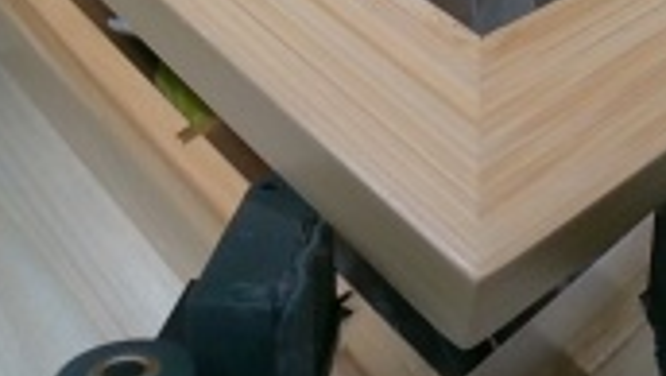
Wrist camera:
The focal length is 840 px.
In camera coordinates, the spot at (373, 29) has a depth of 9.1 centimetres.
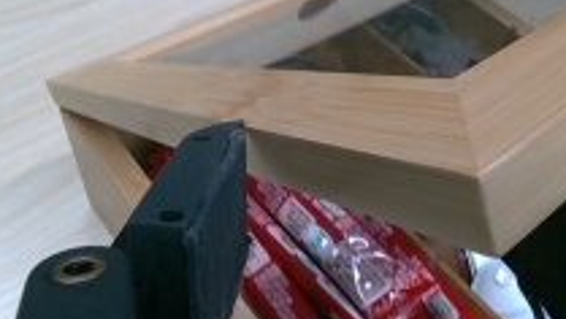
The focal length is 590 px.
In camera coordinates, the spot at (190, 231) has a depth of 7.4 centimetres.
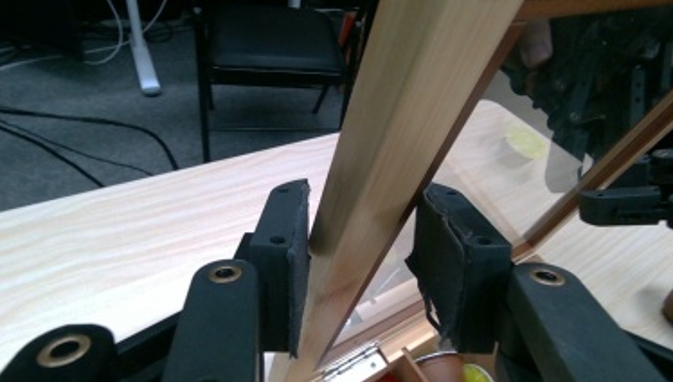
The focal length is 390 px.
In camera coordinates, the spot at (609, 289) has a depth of 39.8 centimetres.
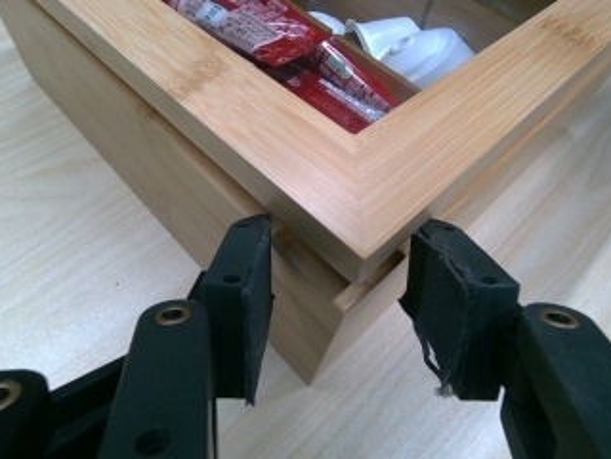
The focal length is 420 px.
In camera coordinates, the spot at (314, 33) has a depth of 14.6 centimetres.
